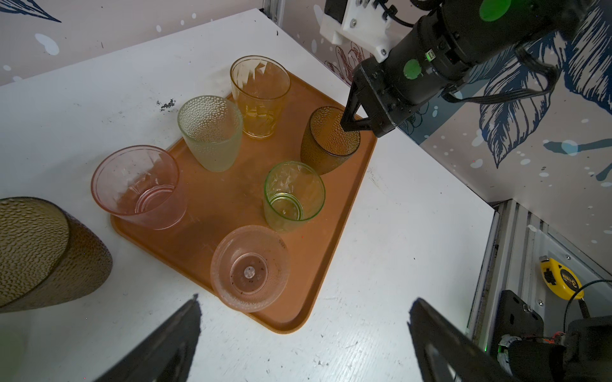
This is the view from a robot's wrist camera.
From the tips of the fingers, how far forward along the approach axis is the tray @ (232,204), in millimetres? Use a full sentence. -> To be level with the tray @ (232,204), the gripper must still advance 200 mm.
What side-to-side motion aligns the claw with the tray @ (232,204), in millimetres? Use a full sentence. -> The lateral move that lines the hand up with the tray @ (232,204) is 99 mm to the left.
